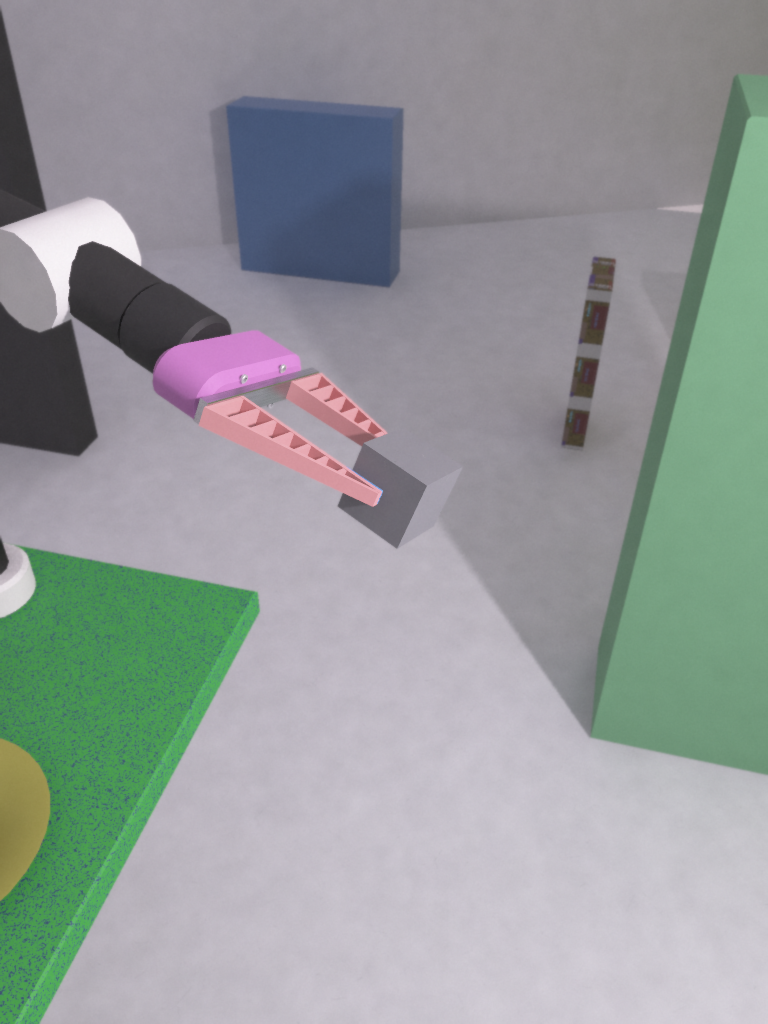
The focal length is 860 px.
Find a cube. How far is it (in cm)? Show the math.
Location: (403, 486)
Opposite edges: (369, 528), (426, 442)
Apparent size = √((426 - 369)² + (528 - 442)²) = 103 px
Real size ≈ 5.3 cm
Distance from the camera = focal length · real size / apparent size = 860 · 5.3 / 103 = 44.3 cm
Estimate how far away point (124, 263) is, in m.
0.48
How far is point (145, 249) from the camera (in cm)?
389.9
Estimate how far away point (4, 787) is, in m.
0.63
